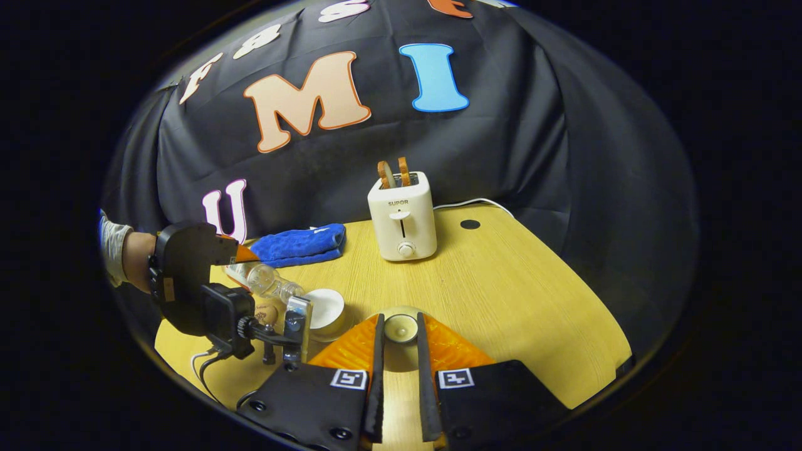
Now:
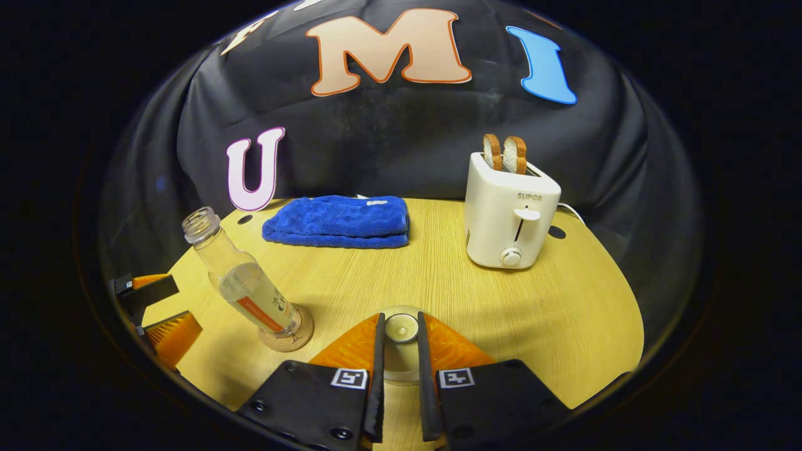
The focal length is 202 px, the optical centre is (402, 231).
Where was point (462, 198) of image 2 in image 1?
hidden
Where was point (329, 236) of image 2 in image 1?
[287, 258]
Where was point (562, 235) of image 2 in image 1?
[476, 226]
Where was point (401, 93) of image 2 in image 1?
[322, 140]
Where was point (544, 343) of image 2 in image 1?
[442, 312]
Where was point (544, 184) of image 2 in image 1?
[416, 189]
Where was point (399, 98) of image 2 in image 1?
[321, 144]
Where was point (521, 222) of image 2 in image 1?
[401, 222]
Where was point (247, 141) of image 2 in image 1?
[217, 193]
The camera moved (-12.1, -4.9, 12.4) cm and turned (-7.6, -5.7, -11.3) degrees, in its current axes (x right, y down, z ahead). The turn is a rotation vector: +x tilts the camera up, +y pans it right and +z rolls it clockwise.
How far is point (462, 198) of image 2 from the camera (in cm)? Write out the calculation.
Same point in image 1: hidden, so can't triangulate
Depth ≈ 53.3 cm
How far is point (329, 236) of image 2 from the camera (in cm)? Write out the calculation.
Same point in image 1: (287, 258)
Lens distortion: too large to triangulate
Depth ≈ 39.2 cm
